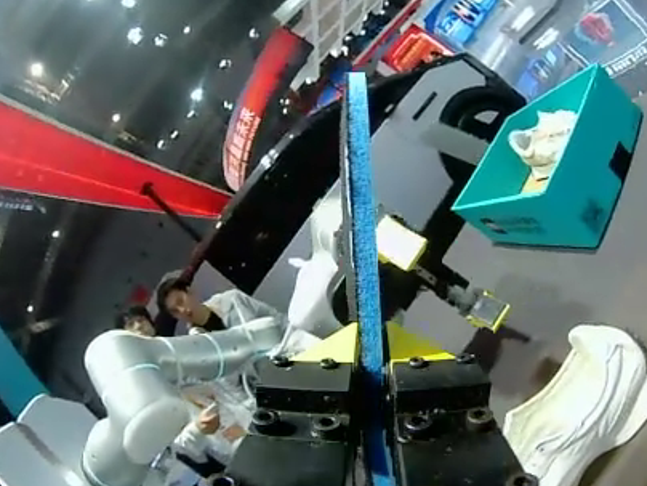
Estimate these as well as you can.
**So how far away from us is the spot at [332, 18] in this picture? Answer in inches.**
248.0

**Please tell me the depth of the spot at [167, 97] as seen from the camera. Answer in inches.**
209.1

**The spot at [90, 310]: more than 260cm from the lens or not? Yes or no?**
Yes

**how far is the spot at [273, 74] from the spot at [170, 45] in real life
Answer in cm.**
211.3

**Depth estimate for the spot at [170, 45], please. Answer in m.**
4.586

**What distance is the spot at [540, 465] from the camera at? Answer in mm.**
193

